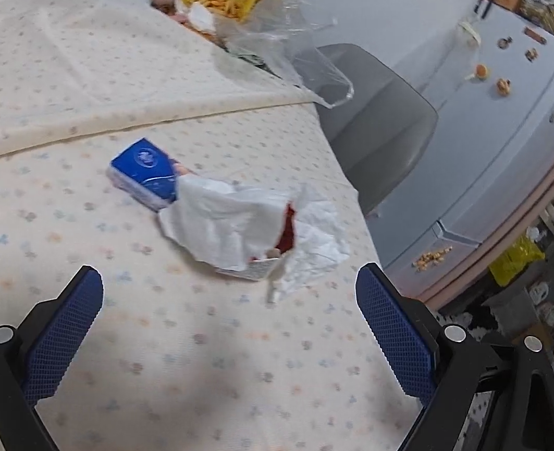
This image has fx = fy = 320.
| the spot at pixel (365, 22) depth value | 38.7 inches |
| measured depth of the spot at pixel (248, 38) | 16.9 inches |
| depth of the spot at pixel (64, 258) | 6.9 inches |
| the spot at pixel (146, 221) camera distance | 9.2 inches |
